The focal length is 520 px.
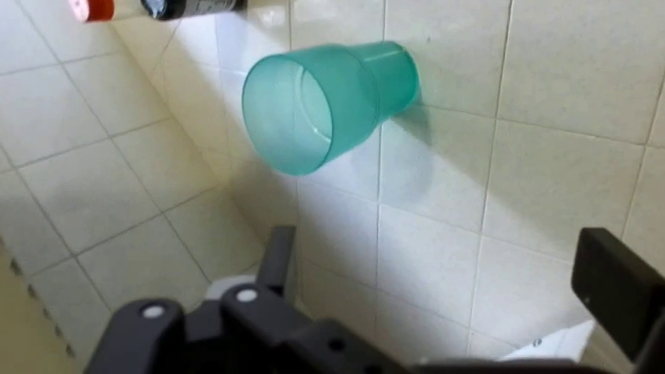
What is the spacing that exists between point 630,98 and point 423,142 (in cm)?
16.9

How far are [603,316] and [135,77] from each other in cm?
65.4

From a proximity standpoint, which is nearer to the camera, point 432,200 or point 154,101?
point 432,200

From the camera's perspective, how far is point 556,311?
453 mm

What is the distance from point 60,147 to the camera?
568 millimetres

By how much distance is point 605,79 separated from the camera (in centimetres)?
36.7

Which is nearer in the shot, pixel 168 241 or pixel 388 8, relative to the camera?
pixel 388 8

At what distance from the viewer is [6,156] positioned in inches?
20.88

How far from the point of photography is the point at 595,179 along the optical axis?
0.394 meters

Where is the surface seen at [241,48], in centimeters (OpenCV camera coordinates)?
(-10.0, -15.2, 57.1)

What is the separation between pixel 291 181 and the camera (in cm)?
59.6

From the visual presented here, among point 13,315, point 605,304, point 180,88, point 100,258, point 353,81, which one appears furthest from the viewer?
point 180,88

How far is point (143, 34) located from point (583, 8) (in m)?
0.521

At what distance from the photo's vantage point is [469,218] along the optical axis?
1.549 feet

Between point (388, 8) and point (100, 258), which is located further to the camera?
point (100, 258)

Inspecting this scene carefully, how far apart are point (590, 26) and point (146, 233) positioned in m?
0.472

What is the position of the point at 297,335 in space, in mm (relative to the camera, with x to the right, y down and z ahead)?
(-6, 27, 94)

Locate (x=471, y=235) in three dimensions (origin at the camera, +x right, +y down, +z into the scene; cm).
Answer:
(12.8, 4.5, 47.7)

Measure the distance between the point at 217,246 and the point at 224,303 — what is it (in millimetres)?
524

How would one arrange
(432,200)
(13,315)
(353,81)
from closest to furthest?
(13,315) < (353,81) < (432,200)

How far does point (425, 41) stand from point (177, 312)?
378mm

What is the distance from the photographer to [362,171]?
52.7cm

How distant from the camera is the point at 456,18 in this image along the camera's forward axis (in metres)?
0.415
